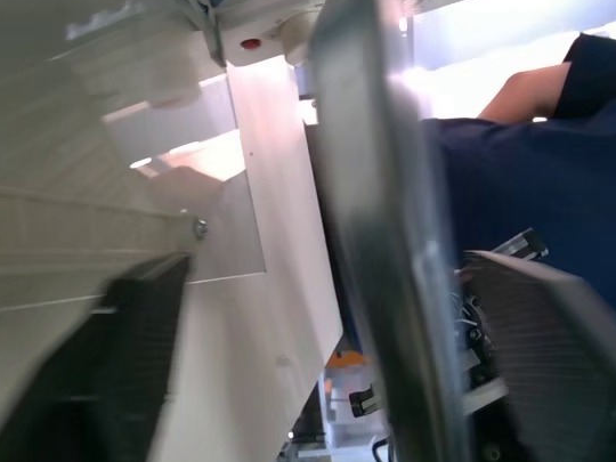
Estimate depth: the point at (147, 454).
About 2.9 in
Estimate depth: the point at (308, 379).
About 17.8 in
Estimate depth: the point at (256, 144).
About 16.2 in
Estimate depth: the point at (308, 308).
About 19.8 in
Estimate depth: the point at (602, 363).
About 2.5 in
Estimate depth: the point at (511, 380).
About 3.4 in
